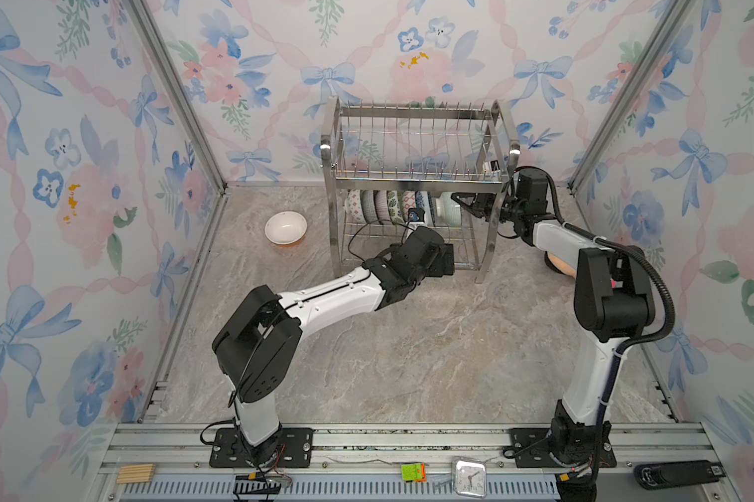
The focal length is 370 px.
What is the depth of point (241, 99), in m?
1.03
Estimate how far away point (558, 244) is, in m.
0.69
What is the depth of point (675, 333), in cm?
85.1
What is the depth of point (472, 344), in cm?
89.4
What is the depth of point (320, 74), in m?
0.98
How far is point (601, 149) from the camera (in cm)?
111.3
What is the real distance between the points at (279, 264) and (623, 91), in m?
1.04
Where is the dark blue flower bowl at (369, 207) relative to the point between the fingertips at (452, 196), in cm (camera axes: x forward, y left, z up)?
7.1, 21.3, -2.5
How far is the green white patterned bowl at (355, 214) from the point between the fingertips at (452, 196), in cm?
26.7
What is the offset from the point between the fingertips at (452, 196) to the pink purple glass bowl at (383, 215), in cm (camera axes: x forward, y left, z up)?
7.4, 17.6, -4.7
